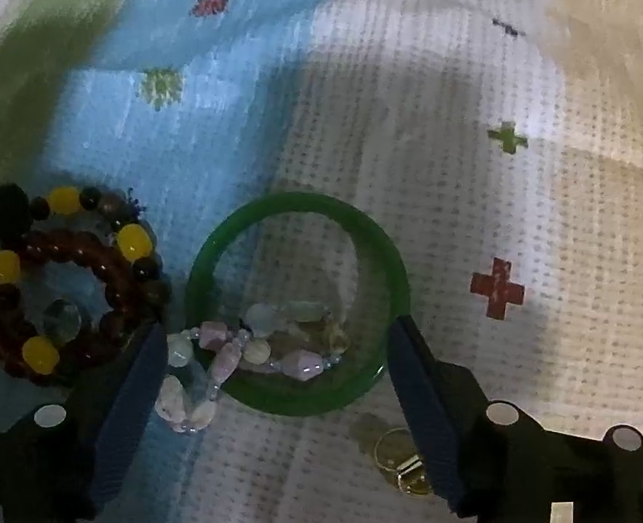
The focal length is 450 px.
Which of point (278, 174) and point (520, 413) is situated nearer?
point (520, 413)

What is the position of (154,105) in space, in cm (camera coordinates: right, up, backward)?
(-7.0, 6.5, -17.1)

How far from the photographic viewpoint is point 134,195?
162 mm

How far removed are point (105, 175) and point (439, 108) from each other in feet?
0.446

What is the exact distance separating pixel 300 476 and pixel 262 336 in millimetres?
48

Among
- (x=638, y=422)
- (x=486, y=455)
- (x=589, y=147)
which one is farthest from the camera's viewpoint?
(x=589, y=147)

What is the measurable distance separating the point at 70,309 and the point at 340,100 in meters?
0.132

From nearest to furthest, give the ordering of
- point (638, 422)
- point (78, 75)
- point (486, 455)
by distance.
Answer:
1. point (486, 455)
2. point (638, 422)
3. point (78, 75)

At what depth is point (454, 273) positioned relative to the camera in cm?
14.4

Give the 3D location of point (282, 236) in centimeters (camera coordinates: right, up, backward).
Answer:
(-1.3, 0.9, -15.3)

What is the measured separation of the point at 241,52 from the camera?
0.572 ft

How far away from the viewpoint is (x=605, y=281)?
0.140 meters

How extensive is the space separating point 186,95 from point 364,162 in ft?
0.262

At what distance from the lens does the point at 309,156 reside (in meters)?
0.160

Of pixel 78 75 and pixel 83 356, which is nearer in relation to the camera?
pixel 83 356

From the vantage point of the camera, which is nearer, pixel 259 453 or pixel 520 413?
pixel 520 413

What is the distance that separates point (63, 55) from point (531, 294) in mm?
240

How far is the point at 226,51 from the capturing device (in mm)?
175

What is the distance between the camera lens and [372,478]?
0.130 meters

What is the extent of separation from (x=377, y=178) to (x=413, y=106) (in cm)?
3.3

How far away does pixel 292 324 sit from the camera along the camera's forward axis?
0.471ft

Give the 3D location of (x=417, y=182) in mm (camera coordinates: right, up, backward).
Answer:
(34, 27, -153)

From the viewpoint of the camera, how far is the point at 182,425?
134 millimetres
